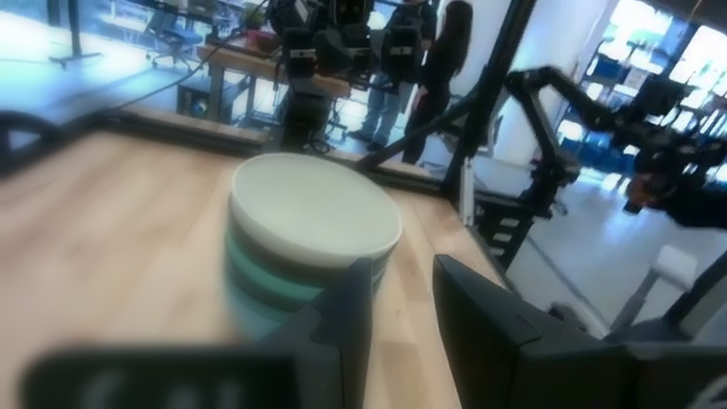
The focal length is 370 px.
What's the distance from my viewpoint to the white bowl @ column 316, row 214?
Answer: The white bowl @ column 316, row 214 sits about 373 mm away.
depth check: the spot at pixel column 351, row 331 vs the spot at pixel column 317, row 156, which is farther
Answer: The spot at pixel column 317, row 156.
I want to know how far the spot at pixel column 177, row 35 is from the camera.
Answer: Around 4545 mm.
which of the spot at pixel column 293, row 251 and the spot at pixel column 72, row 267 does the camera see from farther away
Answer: I think the spot at pixel column 72, row 267.
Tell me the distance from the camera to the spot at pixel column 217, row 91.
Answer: Maybe 2049 mm.
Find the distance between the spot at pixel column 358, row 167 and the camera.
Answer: 809 mm from the camera.
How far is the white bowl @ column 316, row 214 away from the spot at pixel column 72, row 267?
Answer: It's about 267 mm.
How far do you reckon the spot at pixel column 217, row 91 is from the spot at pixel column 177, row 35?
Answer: About 3286 mm, straight-line.
